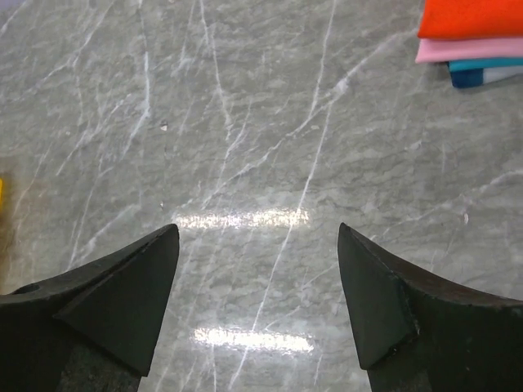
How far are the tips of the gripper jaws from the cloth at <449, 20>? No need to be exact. 9 inches
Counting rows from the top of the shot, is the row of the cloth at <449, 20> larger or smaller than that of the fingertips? smaller
